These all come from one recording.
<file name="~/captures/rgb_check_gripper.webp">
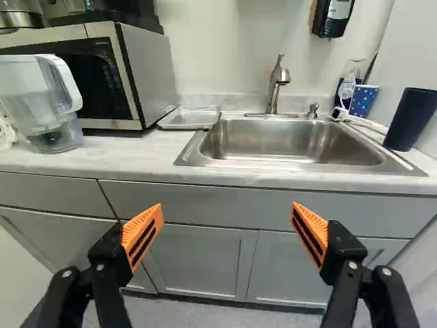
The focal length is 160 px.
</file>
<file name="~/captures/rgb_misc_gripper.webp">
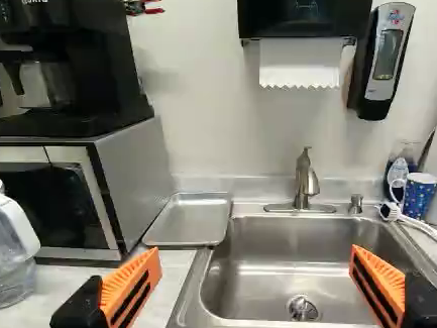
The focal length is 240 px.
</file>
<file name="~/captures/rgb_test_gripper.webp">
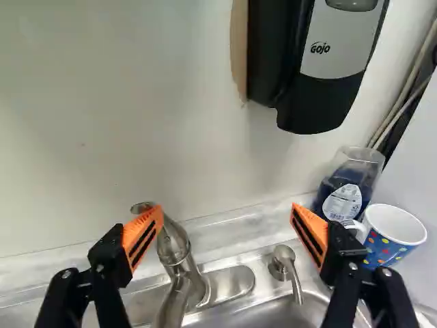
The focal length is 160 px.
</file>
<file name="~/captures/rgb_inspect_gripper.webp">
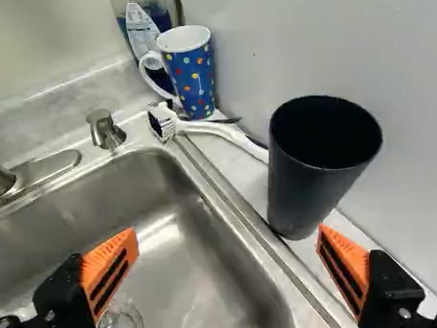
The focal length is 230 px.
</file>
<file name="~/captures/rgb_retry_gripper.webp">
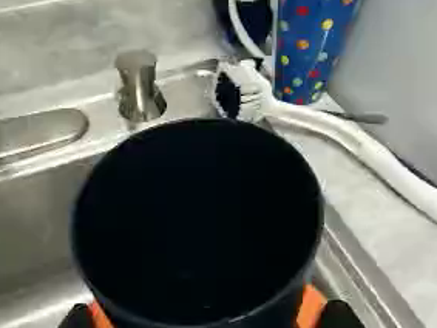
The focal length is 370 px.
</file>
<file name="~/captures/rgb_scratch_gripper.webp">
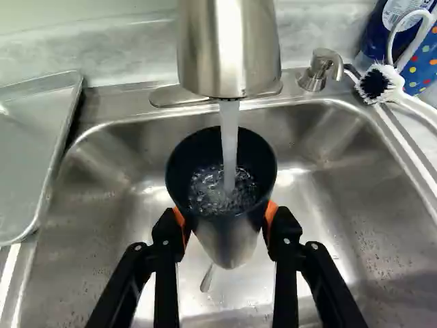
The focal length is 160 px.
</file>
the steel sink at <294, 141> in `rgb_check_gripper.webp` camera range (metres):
0.79
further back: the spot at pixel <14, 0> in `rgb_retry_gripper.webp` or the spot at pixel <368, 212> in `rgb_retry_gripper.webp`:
spot at pixel <14, 0> in `rgb_retry_gripper.webp`
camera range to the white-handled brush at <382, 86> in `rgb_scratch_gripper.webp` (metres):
0.27
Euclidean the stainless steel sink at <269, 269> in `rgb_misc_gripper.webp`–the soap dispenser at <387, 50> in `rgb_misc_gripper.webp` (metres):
0.76
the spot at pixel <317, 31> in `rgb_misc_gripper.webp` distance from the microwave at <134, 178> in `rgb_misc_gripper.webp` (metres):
0.56
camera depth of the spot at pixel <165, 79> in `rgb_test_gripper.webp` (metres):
0.21
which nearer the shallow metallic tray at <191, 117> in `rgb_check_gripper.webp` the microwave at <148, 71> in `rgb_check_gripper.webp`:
microwave
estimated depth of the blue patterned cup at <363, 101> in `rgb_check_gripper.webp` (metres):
0.66
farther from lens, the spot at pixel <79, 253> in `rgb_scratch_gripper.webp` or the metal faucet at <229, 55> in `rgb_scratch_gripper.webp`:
spot at pixel <79, 253> in `rgb_scratch_gripper.webp`
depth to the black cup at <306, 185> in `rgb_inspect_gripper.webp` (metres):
0.19
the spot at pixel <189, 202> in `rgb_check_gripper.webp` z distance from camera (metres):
0.44
